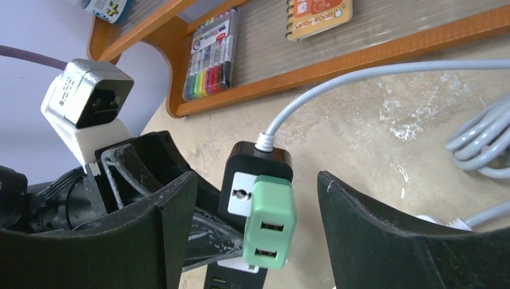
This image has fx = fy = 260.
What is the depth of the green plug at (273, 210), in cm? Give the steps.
True size ≈ 5.8 cm
Opposite edges: (261, 266), (280, 178)
Size in the image = sqrt((280 - 261)^2 + (266 - 178)^2) = 90 px
Depth = focal length * true size / size in the image = 260 * 5.8 / 90 = 16.8 cm
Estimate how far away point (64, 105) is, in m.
0.174
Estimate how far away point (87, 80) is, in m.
0.168
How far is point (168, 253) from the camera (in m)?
0.102
